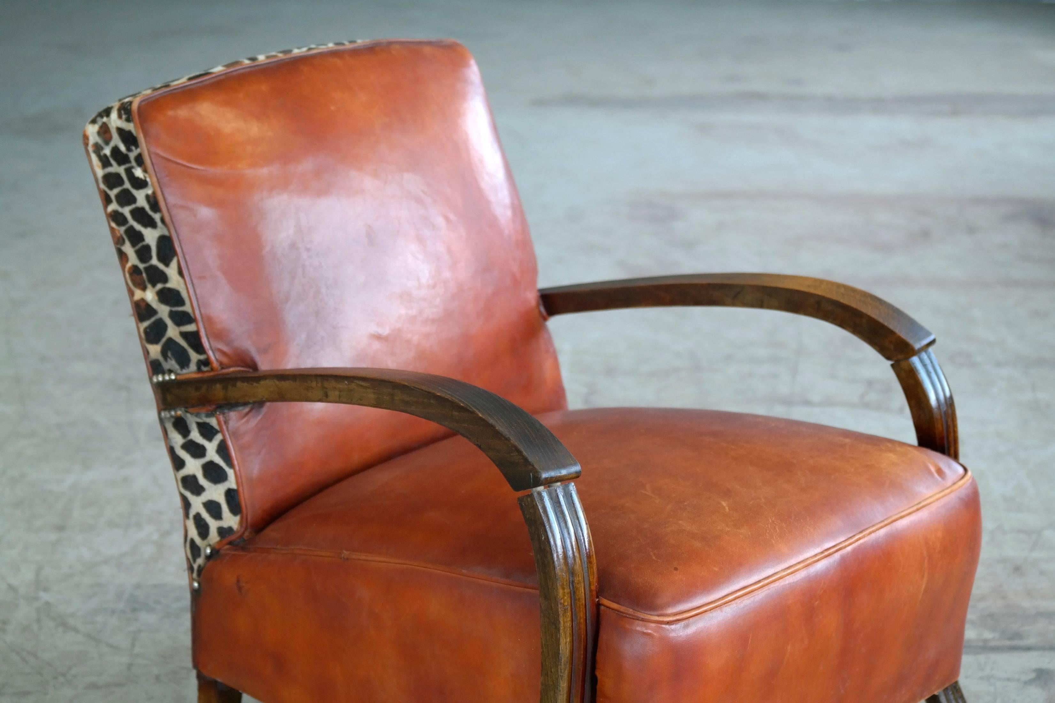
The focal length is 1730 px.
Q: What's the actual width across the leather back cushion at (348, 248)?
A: 47 cm
